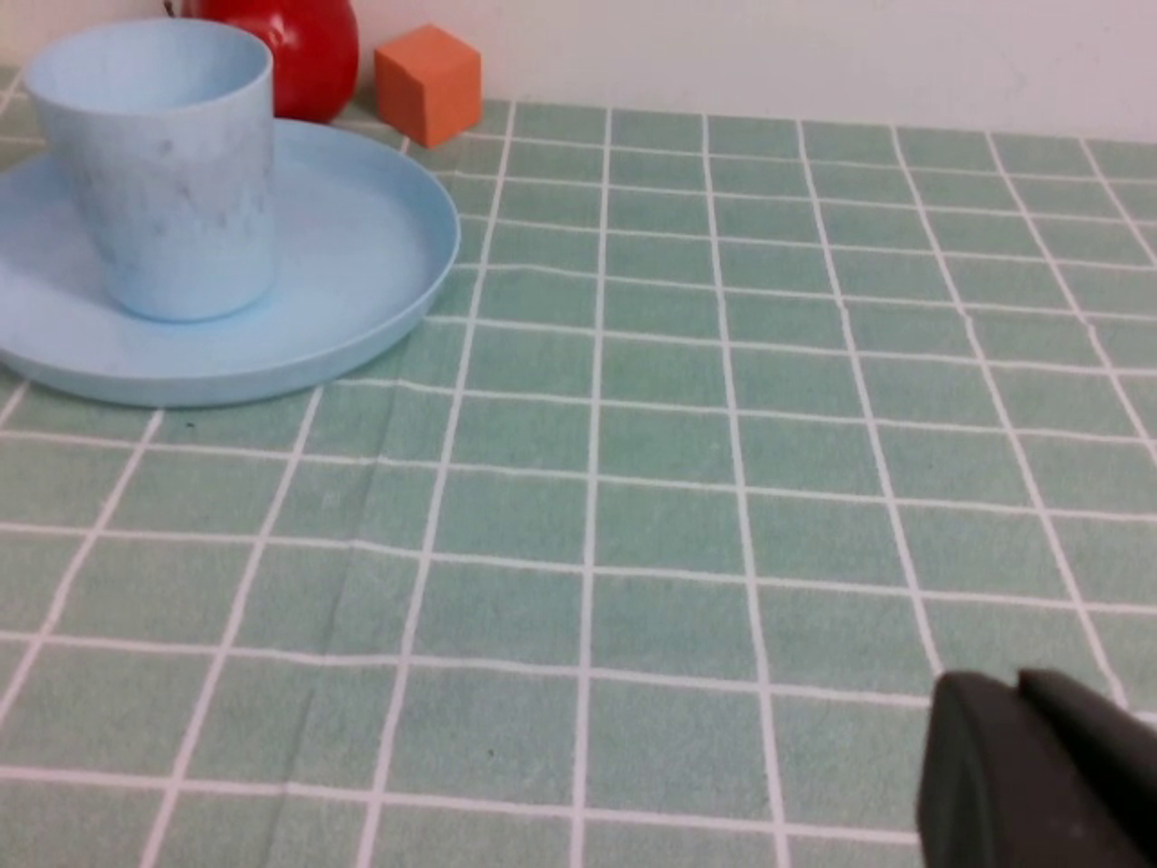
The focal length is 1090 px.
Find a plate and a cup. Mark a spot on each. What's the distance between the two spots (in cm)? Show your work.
Plate: at (364, 254), depth ≈ 45.1 cm
Cup: at (159, 167), depth ≈ 35.0 cm
Offset across the image ≈ 4.7 cm
Depth offset = 45.1 − 35.0 = 10.1 cm
Distance = √(offset across the image² + depth offset²) = √(4.7² + 10.1²) = 11.1 cm
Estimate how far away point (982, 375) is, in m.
0.42
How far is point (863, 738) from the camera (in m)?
0.30
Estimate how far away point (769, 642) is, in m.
0.32
